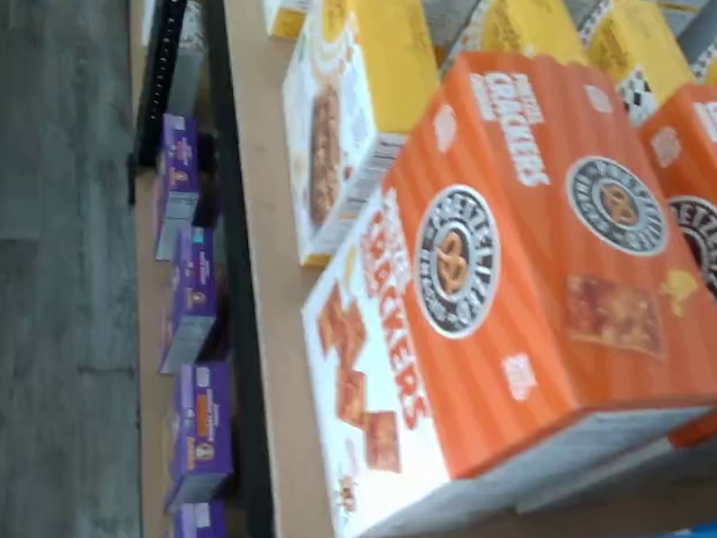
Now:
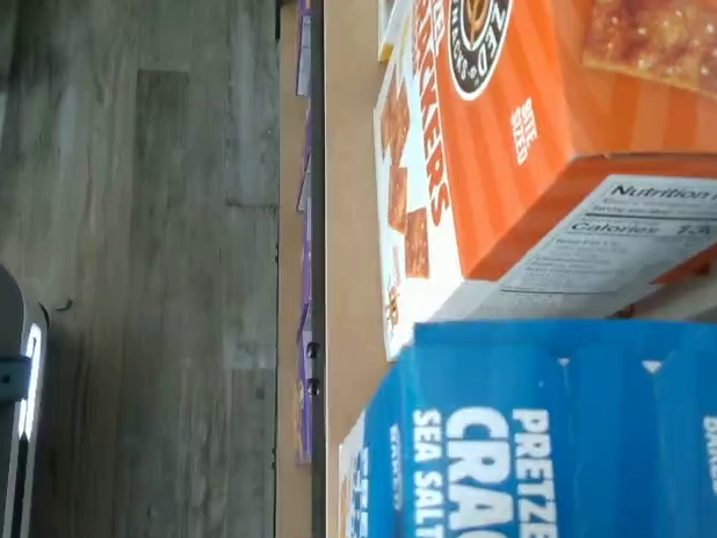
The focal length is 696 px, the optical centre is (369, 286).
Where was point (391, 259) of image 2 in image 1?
[343, 449]
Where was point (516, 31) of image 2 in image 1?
[503, 303]
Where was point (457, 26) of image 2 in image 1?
[428, 277]
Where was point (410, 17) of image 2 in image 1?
[356, 249]
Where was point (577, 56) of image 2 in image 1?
[562, 332]
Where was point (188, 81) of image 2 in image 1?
[37, 248]
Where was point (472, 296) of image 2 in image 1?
[451, 489]
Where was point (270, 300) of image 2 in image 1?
[130, 471]
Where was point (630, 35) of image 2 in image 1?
[594, 313]
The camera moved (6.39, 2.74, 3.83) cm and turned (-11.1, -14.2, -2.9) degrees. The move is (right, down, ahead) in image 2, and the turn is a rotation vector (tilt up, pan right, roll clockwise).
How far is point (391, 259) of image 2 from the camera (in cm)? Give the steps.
Match in image 1: (343, 449)
Lens distortion: small
Without the rotation = (343, 449) rotated by (11.1, 14.2, 2.9) degrees = (512, 315)
Shift in x = 512 − 391 = 121 px
Pixels from centre = 512 − 369 = 143 px
Depth = (focal length × move right − pixels from centre × move ahead) / shift = (696 × 6.39 − 143 × 3.83) / 121 = (4447.44 − 547.69) / 121 = 3899.75 / 121 = 32.2 cm
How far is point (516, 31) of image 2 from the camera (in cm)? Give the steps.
Match in image 1: (503, 303)
Lens distortion: small
Without the rotation = (503, 303) rotated by (11.1, 14.2, 2.9) degrees = (701, 174)
Shift in x = 701 − 516 = 185 px
Pixels from centre = 701 − 369 = 332 px
Depth = (focal length × move right − pixels from centre × move ahead) / shift = (696 × 6.39 − 332 × 3.83) / 185 = (4447.44 − 1271.56) / 185 = 3175.88 / 185 = 17.2 cm
